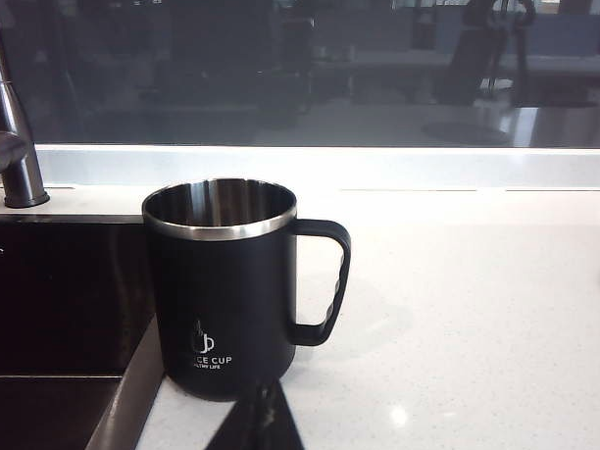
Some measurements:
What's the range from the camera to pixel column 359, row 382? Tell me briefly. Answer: 27.2 cm.
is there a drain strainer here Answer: No
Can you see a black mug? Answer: Yes
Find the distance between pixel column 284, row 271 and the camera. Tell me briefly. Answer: Maybe 24.2 cm.
